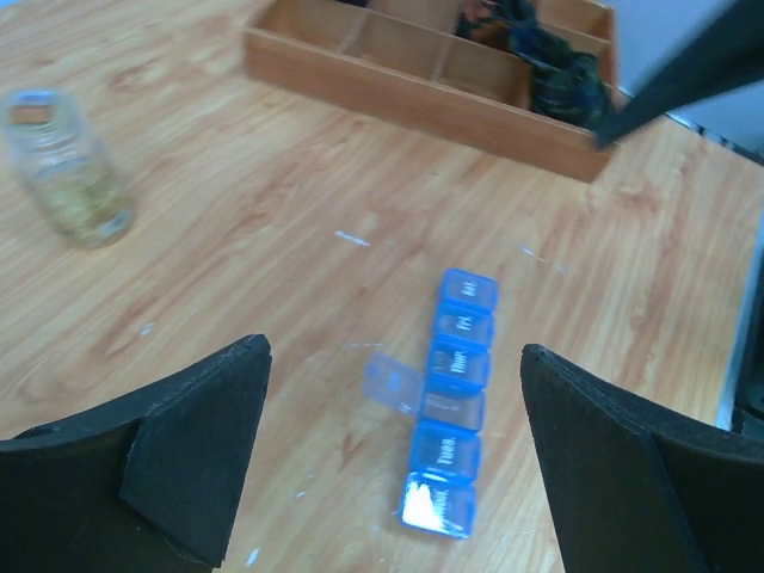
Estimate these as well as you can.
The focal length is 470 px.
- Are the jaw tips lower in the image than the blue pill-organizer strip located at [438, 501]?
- No.
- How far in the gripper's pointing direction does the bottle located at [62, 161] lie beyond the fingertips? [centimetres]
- 14.1 centimetres.
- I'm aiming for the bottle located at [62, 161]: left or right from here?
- Left.
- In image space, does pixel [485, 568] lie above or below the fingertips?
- Below.
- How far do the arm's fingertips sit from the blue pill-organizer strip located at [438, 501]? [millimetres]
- 141 millimetres.
